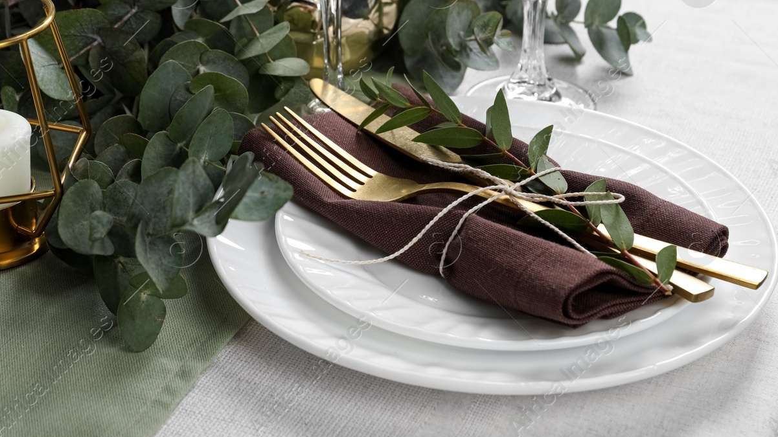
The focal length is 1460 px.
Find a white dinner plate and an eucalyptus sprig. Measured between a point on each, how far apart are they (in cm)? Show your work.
White dinner plate: at (524, 366), depth: about 59.3 cm
Eucalyptus sprig: at (515, 168), depth: about 67.2 cm
Offset in the image plane: about 7.8 cm
Depth offset = 67.2 - 59.3 = 7.9 cm
Total distance = sqrt(offset in the image plane^2 + depth offset^2) = sqrt(7.8^2 + 7.9^2) = 11.1 cm
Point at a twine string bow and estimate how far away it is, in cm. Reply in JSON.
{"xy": [499, 192], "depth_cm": 65.5}
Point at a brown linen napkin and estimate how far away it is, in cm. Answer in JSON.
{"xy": [486, 232], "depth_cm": 63.1}
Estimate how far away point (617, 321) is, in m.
0.605
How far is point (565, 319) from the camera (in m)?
0.596
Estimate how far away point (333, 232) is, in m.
0.674
